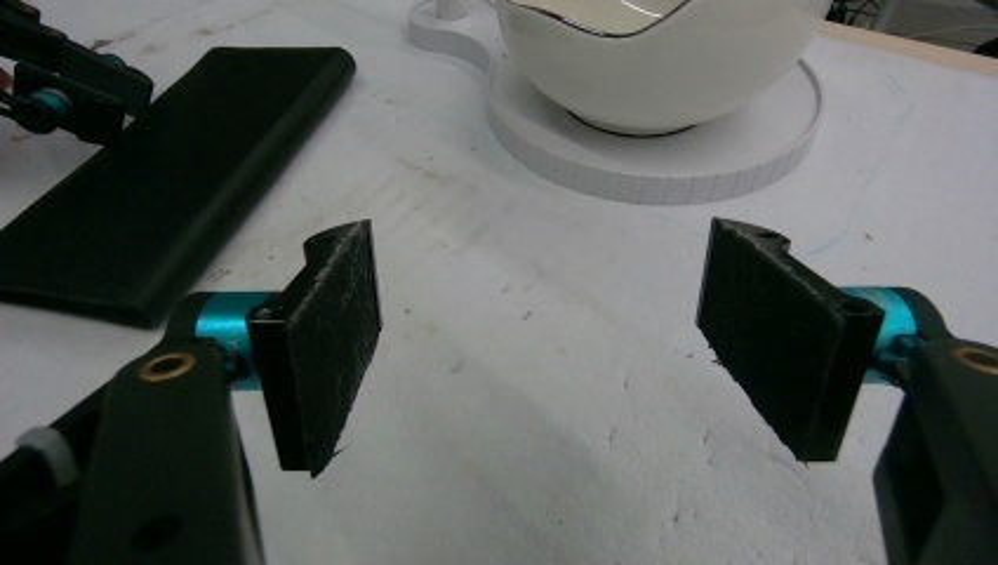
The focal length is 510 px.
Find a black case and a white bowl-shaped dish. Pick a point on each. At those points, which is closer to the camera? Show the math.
Black case: at (109, 248), depth: about 20.2 cm
White bowl-shaped dish: at (650, 64), depth: about 18.1 cm
Depths: 18.1 < 20.2
Closer to the camera: white bowl-shaped dish
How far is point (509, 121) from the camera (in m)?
0.25
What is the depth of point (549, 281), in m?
0.20
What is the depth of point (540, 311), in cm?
18.8
